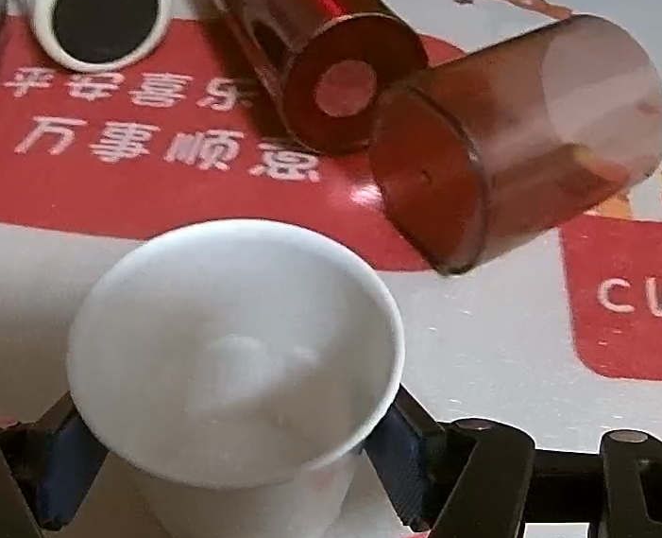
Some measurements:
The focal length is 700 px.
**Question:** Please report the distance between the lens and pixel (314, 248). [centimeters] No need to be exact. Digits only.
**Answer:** 13

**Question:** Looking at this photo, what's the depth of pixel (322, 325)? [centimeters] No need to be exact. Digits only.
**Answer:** 13

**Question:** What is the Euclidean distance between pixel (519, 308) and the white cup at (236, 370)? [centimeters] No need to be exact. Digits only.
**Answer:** 13

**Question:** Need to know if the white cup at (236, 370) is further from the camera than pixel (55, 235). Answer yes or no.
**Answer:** No

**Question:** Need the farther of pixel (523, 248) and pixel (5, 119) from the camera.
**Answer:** pixel (5, 119)

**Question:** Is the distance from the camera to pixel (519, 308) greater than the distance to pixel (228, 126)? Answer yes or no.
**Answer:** No

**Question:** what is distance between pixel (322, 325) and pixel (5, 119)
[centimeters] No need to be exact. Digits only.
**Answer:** 24

